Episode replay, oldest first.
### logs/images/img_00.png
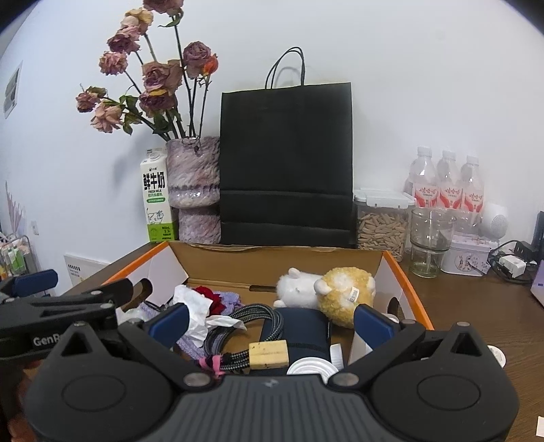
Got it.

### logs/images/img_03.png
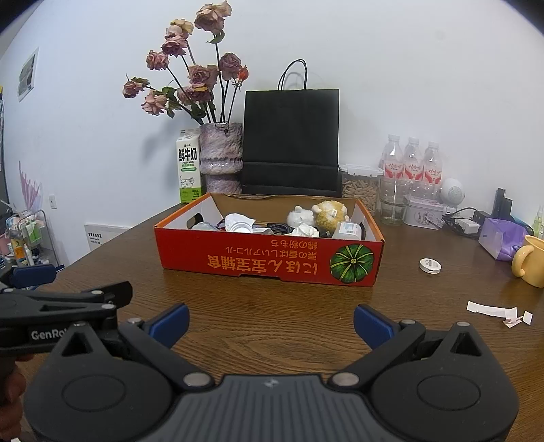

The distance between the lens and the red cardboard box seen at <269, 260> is 34.5 cm.
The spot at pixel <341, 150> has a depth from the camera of 69.5 cm.
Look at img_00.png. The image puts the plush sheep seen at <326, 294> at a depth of 22.5 cm.
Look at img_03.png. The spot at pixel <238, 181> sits 74.0 cm from the camera.
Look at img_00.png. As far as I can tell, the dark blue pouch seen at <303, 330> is 24.3 cm from the camera.
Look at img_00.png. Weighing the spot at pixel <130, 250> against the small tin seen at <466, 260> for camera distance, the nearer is the small tin seen at <466, 260>.
